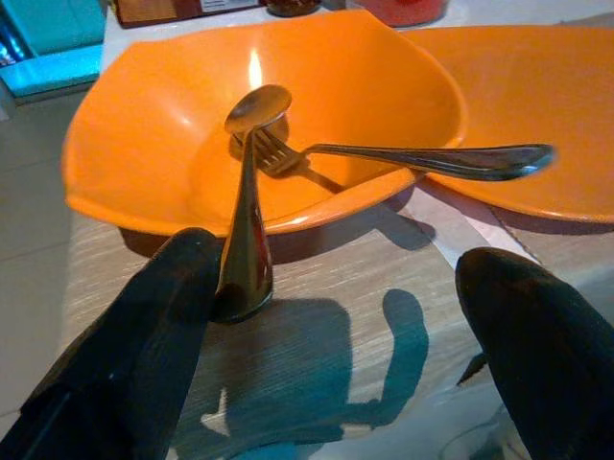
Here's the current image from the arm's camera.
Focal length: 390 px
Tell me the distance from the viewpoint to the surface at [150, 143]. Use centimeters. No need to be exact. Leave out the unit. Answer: 20
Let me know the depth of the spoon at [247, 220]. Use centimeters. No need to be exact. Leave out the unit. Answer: 12
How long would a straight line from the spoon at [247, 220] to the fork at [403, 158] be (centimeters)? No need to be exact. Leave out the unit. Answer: 6
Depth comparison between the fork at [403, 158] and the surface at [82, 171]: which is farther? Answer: surface at [82, 171]
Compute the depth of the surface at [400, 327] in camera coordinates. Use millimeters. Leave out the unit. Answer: 157
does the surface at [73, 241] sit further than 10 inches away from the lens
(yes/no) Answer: No.
